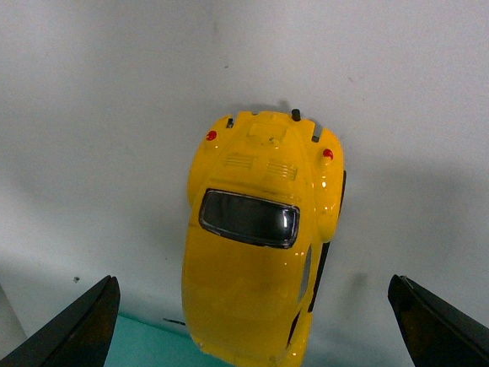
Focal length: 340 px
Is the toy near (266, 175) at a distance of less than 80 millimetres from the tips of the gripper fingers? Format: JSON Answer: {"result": true}
